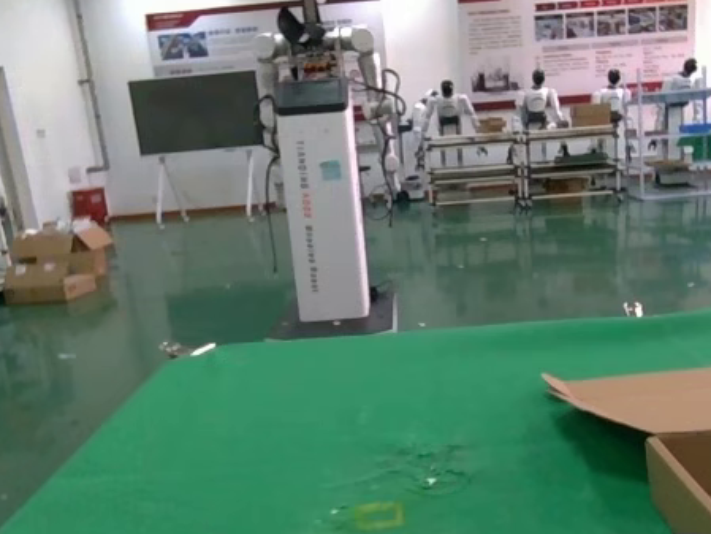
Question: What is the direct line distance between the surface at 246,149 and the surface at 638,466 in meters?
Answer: 6.54

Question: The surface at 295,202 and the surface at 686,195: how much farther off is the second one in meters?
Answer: 2.50

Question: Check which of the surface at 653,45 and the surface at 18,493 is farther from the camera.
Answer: surface at 653,45

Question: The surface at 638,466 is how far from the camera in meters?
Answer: 0.53

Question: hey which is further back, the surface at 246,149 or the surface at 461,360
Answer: surface at 246,149

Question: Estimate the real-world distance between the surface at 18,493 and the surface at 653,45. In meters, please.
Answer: 6.69

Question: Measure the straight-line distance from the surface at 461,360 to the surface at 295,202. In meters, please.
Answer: 2.16

